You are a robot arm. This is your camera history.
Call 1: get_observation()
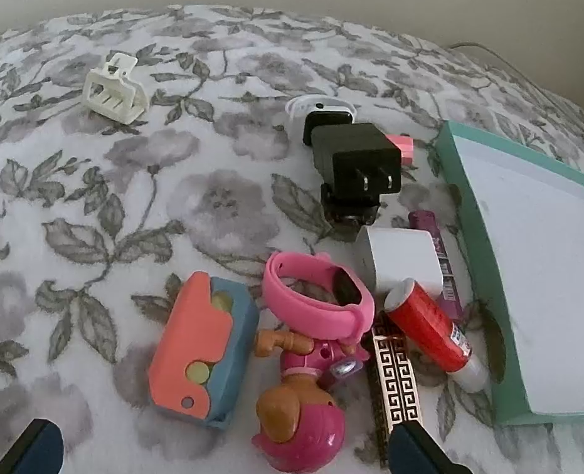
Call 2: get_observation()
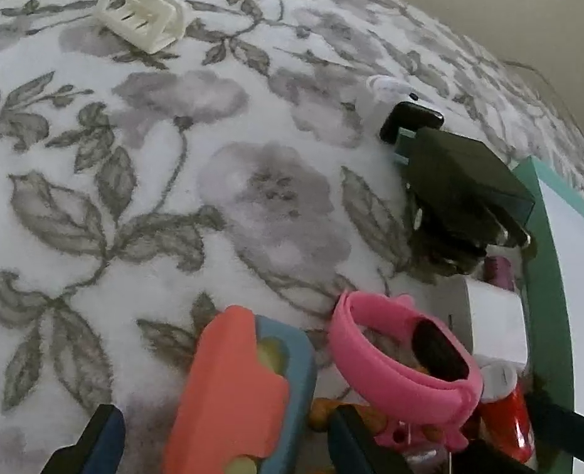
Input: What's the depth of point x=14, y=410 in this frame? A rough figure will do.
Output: 9 centimetres
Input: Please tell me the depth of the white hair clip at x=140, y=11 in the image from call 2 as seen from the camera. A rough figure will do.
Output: 19 centimetres
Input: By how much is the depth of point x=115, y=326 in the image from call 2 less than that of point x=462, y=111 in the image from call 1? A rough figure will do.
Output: 25 centimetres
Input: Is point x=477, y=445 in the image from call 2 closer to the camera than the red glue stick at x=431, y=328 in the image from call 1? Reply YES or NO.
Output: YES
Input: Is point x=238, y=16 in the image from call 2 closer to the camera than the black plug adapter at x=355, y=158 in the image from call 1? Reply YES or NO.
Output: NO
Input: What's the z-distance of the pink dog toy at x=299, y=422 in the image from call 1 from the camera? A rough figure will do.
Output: 14 centimetres
